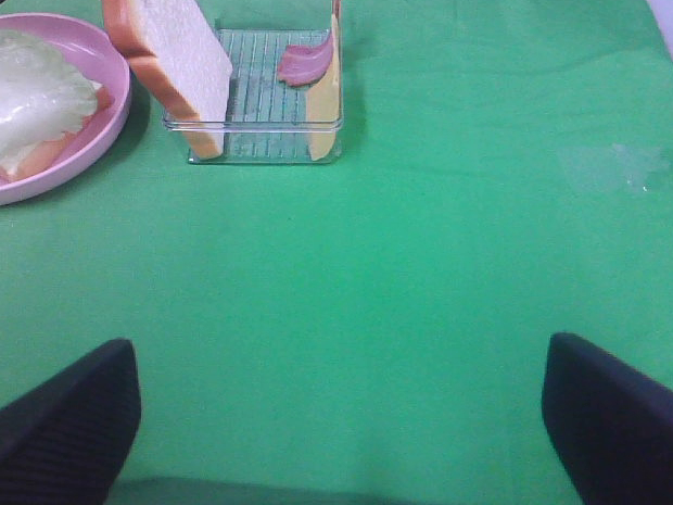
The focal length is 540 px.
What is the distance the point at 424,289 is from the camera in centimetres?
36.8

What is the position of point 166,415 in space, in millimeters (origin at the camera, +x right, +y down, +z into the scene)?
(-99, 95, 323)

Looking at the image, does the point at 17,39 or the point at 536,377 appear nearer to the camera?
the point at 536,377

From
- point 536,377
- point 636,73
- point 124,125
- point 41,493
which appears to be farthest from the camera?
point 636,73

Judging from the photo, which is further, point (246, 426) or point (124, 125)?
point (124, 125)

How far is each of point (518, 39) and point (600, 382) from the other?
48.4cm

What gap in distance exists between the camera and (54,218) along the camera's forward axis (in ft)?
1.282

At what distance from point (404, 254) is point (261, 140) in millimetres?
141

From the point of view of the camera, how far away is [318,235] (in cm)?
38.9

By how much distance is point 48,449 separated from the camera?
0.088m

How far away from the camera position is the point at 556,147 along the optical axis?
17.22 inches

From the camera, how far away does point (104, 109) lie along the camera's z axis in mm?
443

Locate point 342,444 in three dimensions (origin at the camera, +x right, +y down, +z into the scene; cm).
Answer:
(0.3, 11.0, 31.6)

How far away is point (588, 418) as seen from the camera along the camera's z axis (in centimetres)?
10.3

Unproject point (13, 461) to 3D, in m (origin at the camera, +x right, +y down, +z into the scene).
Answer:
(-0.046, 0.030, 0.079)

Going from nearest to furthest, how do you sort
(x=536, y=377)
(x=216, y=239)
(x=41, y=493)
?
(x=41, y=493) → (x=536, y=377) → (x=216, y=239)

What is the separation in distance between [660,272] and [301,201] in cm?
25.7

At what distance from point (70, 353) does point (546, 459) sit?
28.9cm

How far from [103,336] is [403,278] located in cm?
19.7

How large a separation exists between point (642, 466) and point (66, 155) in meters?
0.431

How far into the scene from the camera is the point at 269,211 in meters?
0.399

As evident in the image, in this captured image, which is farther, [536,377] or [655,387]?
[536,377]

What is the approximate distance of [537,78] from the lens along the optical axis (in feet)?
1.574
